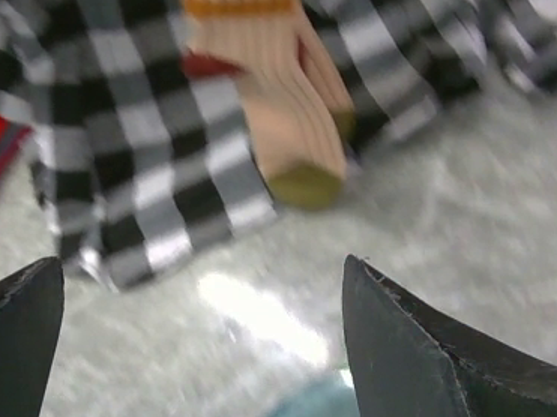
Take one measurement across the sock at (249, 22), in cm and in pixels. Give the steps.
Real span ≈ 7.9 cm
Endpoints: (189, 42), (300, 6)
Span in pixels = sqrt((300 - 189)^2 + (42 - 6)^2) = 117 px
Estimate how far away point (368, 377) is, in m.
0.120
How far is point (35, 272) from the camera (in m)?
0.131
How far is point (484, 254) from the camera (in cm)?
41.8
